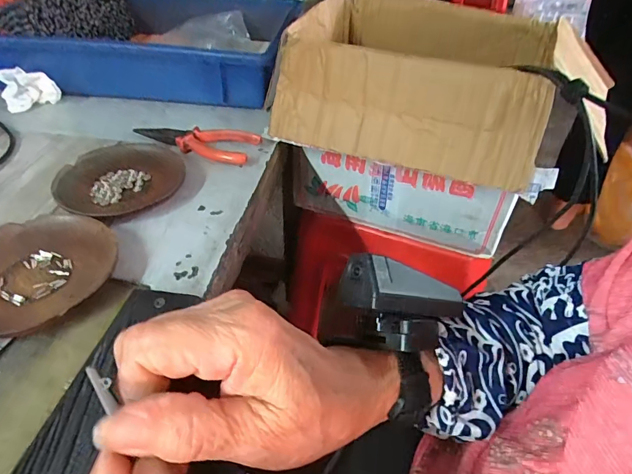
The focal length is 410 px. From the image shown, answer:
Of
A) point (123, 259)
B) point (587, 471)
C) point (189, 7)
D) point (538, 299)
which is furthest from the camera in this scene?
point (189, 7)

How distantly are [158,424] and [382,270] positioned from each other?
11.9 cm

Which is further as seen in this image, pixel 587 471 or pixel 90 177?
pixel 90 177

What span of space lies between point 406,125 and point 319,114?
96 mm

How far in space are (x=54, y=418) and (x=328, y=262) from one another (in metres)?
0.416

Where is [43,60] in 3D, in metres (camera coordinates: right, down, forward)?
(-0.342, -0.221, 0.512)

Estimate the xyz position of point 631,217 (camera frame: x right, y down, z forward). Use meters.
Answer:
(0.953, -0.059, 1.248)

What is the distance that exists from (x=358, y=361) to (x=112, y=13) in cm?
71.0

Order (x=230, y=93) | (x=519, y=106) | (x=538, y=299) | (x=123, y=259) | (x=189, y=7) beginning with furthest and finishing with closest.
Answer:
(x=189, y=7)
(x=230, y=93)
(x=519, y=106)
(x=123, y=259)
(x=538, y=299)

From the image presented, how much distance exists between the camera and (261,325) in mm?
156

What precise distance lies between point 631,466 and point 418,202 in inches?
14.66

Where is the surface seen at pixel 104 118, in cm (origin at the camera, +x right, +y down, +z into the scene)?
(-26.6, -14.9, 51.7)

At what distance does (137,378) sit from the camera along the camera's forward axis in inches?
5.83

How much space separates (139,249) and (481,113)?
332 millimetres

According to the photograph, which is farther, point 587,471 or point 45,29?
point 45,29

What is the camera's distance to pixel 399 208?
52.8 centimetres

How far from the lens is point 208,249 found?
34.2 centimetres

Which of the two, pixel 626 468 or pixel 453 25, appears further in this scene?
pixel 453 25

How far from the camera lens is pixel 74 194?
0.372 m

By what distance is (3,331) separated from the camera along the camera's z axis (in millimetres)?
259

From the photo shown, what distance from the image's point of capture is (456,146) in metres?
0.404

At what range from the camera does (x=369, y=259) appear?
8.16 inches

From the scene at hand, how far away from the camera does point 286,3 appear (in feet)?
2.234
